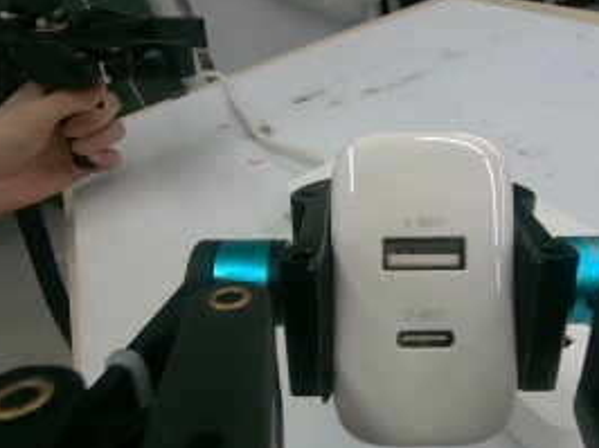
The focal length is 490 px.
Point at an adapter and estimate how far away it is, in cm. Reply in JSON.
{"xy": [419, 217], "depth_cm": 9.3}
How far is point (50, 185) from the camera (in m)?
0.385
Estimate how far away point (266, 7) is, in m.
1.731
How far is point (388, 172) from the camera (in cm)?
9.4
